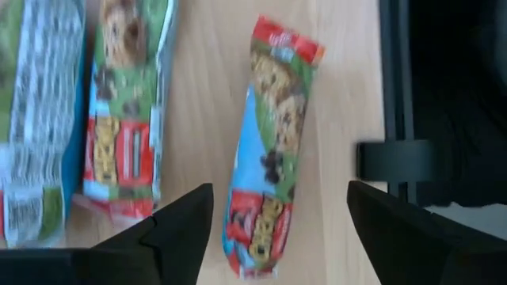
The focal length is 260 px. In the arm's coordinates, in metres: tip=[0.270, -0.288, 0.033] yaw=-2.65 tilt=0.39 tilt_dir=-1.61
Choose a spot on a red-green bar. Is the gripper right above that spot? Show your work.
Red-green bar: pixel (269, 142)
Where the gripper would land: (271, 185)
Offset right in the picture ≈ -0.001 m
Offset up in the picture ≈ 0.020 m
Picture right, in the arm's axes = (cos(yaw), sin(yaw)) = (cos(-2.65), sin(-2.65)) = (-0.882, -0.472)
Picture up, in the arm's axes = (-sin(yaw), cos(yaw)) = (0.472, -0.882)
Move = offset right · picture right + offset up · picture up = -0.001 · (-0.882, -0.472) + 0.020 · (0.472, -0.882) = (0.010, -0.017) m
New position = tip + move = (0.270, -0.288) + (0.010, -0.017) = (0.280, -0.305) m
Length of the move = √(0.010² + (-0.017)²) = 0.01972 m
Lined up (within 0.02 m)? 0.01972 < 0.02, so yes
